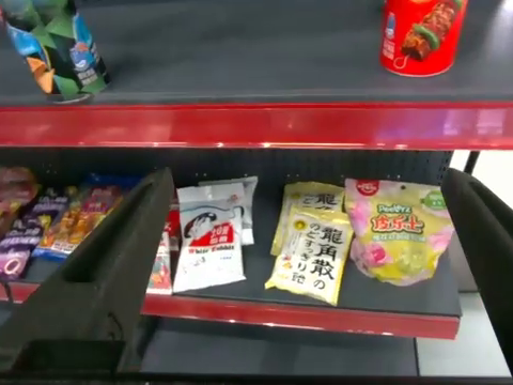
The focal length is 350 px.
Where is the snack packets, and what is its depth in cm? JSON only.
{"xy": [324, 241], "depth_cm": 68.0}
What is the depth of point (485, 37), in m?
0.348
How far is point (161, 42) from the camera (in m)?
0.429
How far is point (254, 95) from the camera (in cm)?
30.7
